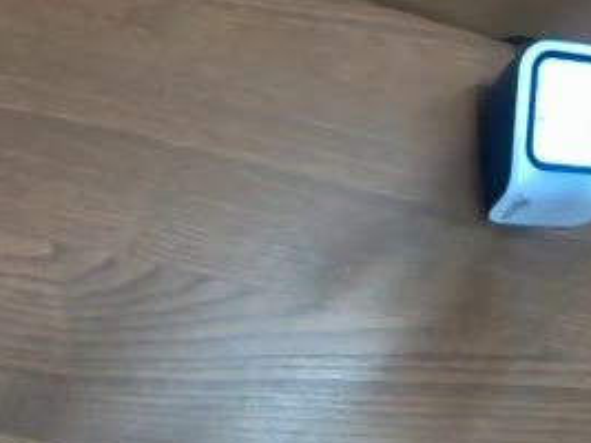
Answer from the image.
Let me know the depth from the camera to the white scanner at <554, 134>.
About 50.3 centimetres from the camera.

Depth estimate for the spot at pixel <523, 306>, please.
Depth: 53.9 centimetres.

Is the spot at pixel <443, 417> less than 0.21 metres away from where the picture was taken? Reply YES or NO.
NO

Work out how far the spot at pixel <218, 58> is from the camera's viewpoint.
That's 55.3 centimetres.

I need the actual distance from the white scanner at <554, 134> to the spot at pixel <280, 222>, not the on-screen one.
20.8 centimetres or so.

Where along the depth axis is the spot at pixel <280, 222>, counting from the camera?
52.3 centimetres or so.

